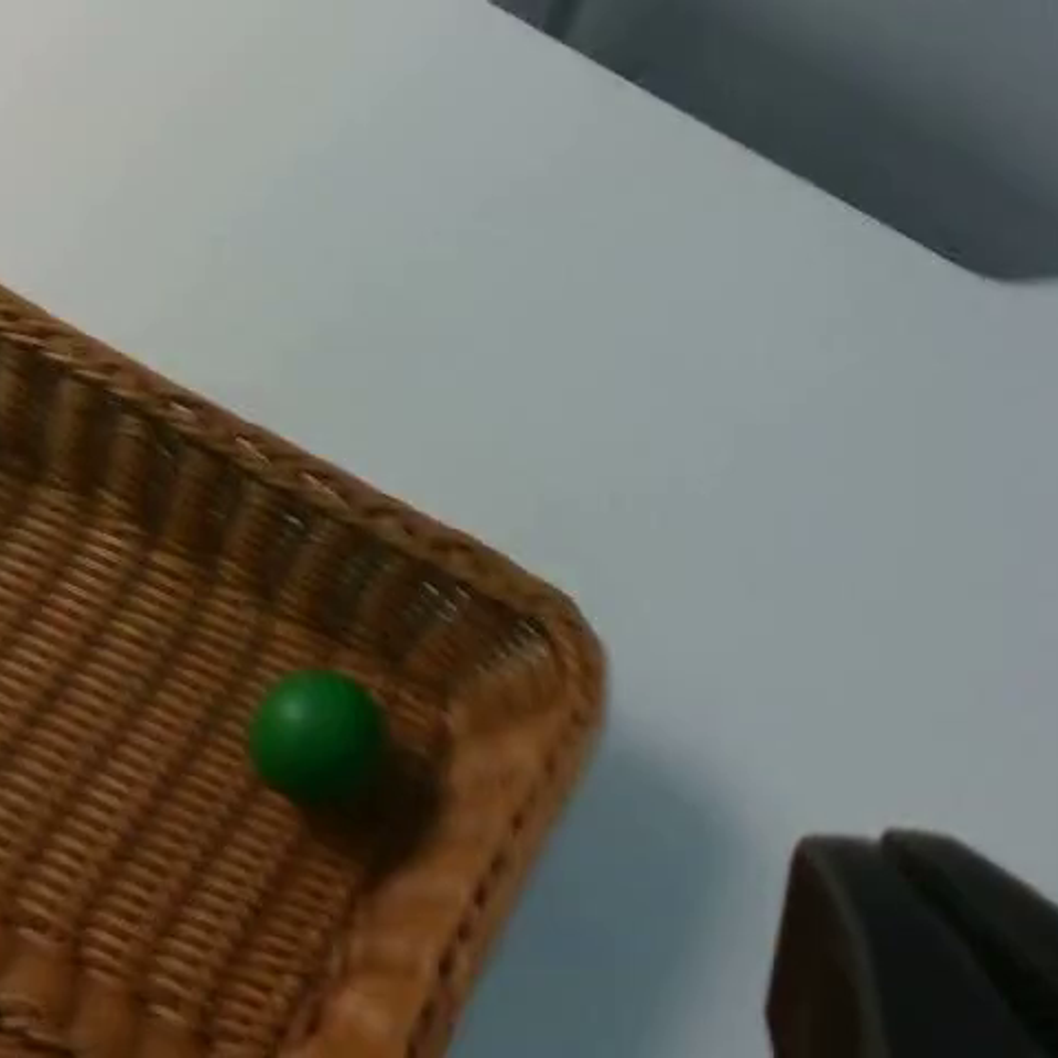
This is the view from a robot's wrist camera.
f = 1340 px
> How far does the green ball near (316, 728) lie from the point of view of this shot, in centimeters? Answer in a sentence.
From the viewpoint of this photo, the green ball near (316, 728) is 41.7 cm away.
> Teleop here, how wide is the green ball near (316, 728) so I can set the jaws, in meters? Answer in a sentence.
The width across the green ball near (316, 728) works out to 0.042 m.
